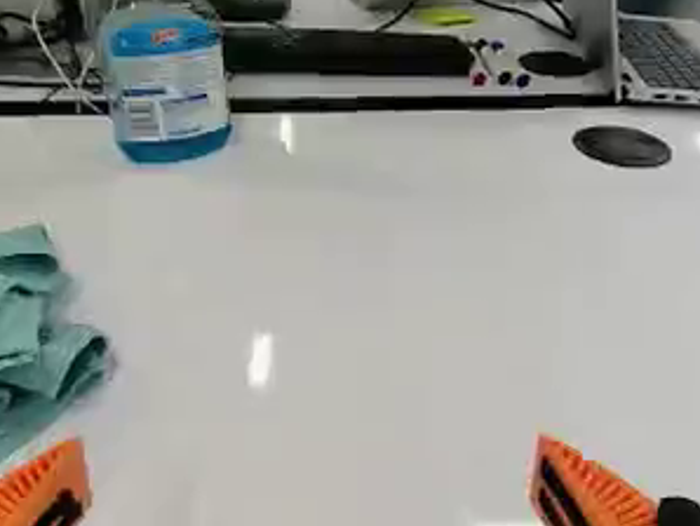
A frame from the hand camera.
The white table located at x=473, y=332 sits 35.6 cm from the camera.
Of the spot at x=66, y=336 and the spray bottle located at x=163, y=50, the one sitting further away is the spray bottle located at x=163, y=50.
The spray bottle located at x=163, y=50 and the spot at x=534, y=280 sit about 34.8 cm from each other.
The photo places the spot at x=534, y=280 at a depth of 40.6 cm.
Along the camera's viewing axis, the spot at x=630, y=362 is 34.3 cm out.
